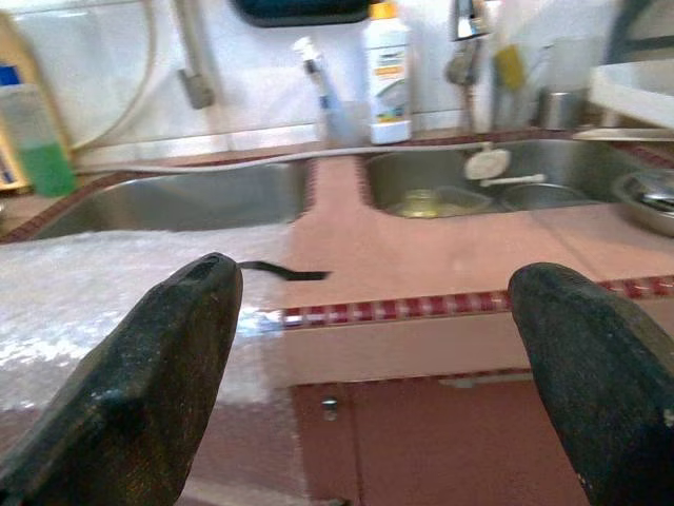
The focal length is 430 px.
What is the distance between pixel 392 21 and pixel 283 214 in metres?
0.375

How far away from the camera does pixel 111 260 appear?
41.9cm

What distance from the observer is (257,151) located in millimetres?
813

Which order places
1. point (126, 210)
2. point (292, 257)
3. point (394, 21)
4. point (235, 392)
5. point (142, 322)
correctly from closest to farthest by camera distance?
point (142, 322), point (235, 392), point (292, 257), point (394, 21), point (126, 210)

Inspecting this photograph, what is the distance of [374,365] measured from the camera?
359 mm

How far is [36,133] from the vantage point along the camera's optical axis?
0.649 metres

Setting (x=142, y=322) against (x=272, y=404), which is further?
(x=272, y=404)

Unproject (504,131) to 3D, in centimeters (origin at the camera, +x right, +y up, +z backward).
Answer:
(30.2, 20.7, -75.6)

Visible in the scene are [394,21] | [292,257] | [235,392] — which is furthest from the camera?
[394,21]

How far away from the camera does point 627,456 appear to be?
0.063 m

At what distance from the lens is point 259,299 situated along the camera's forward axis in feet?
1.146

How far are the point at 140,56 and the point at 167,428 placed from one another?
857mm

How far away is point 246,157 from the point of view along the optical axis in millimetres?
782

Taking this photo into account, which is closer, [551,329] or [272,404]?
[551,329]

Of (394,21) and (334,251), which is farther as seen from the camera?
(394,21)

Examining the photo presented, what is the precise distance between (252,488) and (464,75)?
68.1 centimetres

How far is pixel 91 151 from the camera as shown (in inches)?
33.05

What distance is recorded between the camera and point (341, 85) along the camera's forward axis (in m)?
0.785

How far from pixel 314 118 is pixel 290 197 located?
0.167 m

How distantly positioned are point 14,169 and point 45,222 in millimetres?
137

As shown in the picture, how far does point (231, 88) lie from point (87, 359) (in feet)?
2.641

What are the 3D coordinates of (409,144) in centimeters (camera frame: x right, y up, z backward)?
(12.8, 17.9, -74.6)

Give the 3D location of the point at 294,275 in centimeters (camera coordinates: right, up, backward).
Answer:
(-3.9, -2.6, -38.8)
